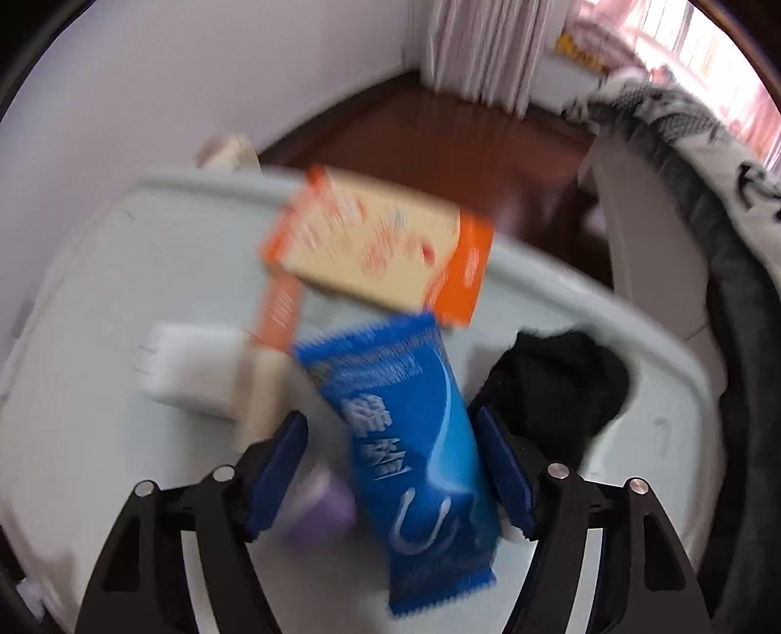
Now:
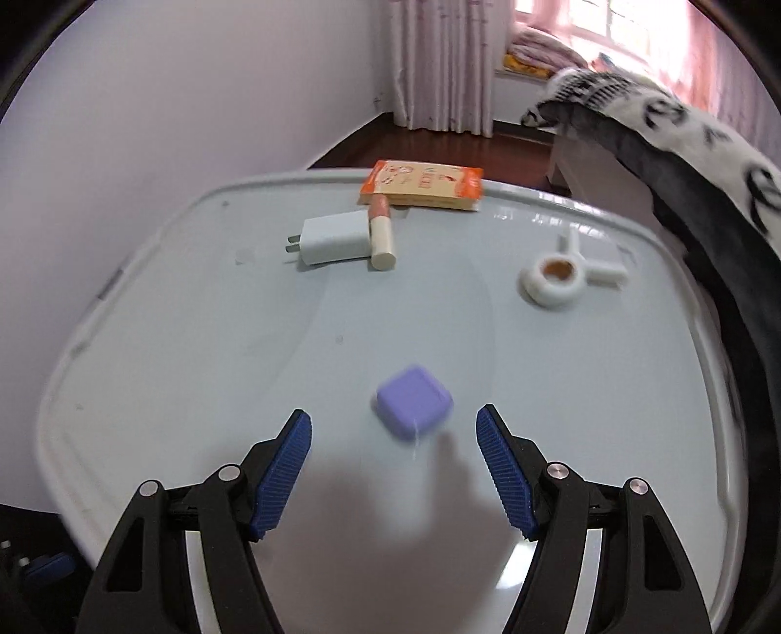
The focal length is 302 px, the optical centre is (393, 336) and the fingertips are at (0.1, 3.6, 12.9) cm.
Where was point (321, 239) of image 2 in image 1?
[167, 383]
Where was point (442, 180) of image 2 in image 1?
[412, 257]
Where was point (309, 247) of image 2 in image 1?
[152, 391]
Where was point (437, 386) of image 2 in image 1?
out of view
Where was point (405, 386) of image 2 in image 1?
out of view
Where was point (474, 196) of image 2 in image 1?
[459, 315]
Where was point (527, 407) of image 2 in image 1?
out of view
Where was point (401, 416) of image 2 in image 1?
out of view
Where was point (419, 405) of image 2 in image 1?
out of view
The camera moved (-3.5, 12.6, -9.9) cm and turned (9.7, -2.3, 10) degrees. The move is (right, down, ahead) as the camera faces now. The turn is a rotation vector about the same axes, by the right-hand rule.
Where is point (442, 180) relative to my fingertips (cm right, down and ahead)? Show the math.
Match in image 1: (412, 257)
Lens distortion: too large to triangulate
Depth ≈ 24.4 cm
Right of the camera ≈ 4.5 cm
Down from the camera ≈ -14.1 cm
From the fingertips = (right, down, depth) - fingertips = (4.5, -14.1, 24.4) - (0.1, 3.6, 12.9) = (4.4, -17.7, 11.5) cm
Would closing now pinch that exact spot? no
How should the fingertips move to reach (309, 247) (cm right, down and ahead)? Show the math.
Match in image 1: (152, 391)
Lens distortion: too large to triangulate
Depth ≈ 20.2 cm
Right of the camera ≈ -6.0 cm
Down from the camera ≈ -6.3 cm
From the fingertips = (right, down, depth) - fingertips = (-6.0, -6.3, 20.2) - (0.1, 3.6, 12.9) = (-6.1, -9.9, 7.3) cm
Would closing now pinch that exact spot? no
